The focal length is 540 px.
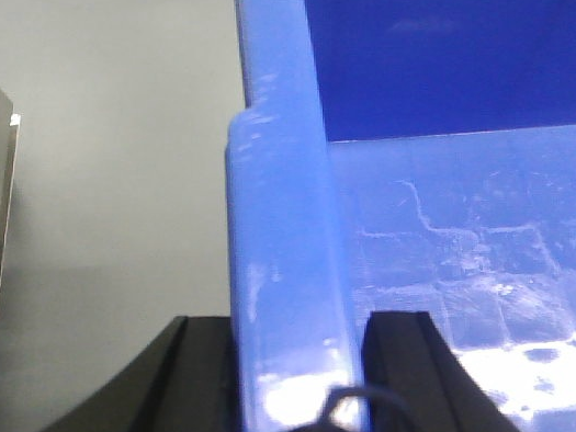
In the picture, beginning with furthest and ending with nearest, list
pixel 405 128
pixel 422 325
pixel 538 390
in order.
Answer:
pixel 405 128, pixel 538 390, pixel 422 325

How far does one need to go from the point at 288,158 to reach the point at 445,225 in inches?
7.90

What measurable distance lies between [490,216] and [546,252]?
0.04 metres

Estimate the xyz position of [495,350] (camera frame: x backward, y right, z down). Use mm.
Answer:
(-282, 106, 69)

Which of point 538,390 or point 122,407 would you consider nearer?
point 122,407

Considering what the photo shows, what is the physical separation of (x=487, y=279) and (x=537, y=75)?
11.3 centimetres

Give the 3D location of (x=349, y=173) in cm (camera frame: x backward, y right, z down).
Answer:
(-31.8, 3.6, -2.5)

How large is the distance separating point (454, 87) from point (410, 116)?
0.03 meters

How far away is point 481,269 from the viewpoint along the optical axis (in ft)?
0.97

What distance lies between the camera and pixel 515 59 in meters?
0.28

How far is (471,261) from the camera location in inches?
11.69

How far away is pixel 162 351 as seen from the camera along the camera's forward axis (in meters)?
0.10

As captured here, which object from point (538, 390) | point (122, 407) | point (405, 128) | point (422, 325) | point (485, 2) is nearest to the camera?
point (122, 407)

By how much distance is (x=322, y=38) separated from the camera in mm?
244

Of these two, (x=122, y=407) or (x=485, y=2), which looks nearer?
(x=122, y=407)

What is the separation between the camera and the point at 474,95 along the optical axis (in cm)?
30.0

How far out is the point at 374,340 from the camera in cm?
10.0

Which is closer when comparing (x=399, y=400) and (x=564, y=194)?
(x=399, y=400)

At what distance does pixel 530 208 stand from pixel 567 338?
0.07 metres

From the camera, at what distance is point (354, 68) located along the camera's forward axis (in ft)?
0.87

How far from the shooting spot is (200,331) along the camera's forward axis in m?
0.10

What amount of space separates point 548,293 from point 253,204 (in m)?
0.23

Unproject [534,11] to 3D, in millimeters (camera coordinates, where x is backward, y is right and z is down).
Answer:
(-246, 113, -94)
